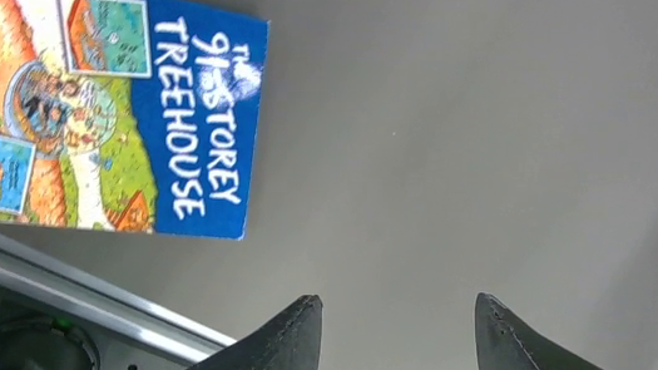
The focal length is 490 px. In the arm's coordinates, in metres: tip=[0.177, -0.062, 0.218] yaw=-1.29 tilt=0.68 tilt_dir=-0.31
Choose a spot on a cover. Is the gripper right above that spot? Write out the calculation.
Cover: at (124, 88)
Where the gripper would land: (273, 182)
Offset right in the picture ≈ -0.078 m
Offset up in the picture ≈ 0.064 m
Picture right, in the arm's axes = (cos(yaw), sin(yaw)) = (cos(-1.29), sin(-1.29)) = (0.277, -0.961)
Picture up, in the arm's axes = (-sin(yaw), cos(yaw)) = (0.961, 0.277)
Move = offset right * picture right + offset up * picture up = -0.078 * (0.277, -0.961) + 0.064 * (0.961, 0.277) = (0.040, 0.093) m
Goal = tip + move = (0.177, -0.062) + (0.040, 0.093) = (0.217, 0.031) m
Distance to move = sqrt(0.040^2 + 0.093^2) = 0.101 m
Lined up (within 0.02 m)? 0.101 >= 0.02, so no
